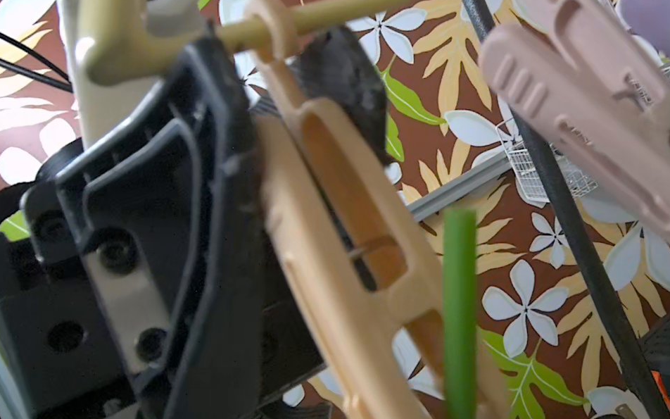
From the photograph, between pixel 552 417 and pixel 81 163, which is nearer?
pixel 81 163

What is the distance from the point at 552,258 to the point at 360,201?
2.493 feet

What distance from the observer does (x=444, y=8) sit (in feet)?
2.565

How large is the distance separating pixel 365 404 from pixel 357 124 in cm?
4.2

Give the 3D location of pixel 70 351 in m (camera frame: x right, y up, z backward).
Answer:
(-0.060, -0.031, -0.133)

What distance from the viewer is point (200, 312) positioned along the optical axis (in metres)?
0.090

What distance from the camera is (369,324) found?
0.228 feet

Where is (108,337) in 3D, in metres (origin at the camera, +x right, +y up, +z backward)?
(-0.053, -0.029, -0.135)

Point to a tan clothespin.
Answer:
[354,278]

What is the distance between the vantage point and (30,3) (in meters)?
0.796

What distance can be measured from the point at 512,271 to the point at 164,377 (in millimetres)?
719

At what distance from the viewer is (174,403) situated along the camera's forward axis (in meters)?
0.101

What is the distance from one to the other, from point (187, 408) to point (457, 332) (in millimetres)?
59

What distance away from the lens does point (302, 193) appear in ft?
0.236

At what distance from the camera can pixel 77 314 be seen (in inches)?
5.32

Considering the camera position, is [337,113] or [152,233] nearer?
[337,113]

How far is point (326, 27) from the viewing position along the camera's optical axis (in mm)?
88

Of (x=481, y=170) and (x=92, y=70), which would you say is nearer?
(x=92, y=70)
